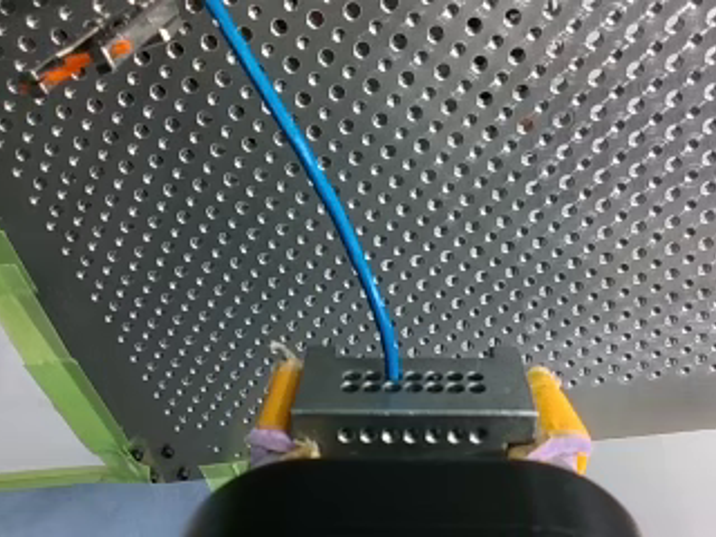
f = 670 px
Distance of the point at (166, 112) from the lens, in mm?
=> 402 mm
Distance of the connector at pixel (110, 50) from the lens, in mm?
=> 214 mm
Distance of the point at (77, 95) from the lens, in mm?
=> 402 mm
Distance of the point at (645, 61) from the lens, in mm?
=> 351 mm
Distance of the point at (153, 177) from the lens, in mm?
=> 433 mm
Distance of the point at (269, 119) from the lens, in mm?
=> 397 mm
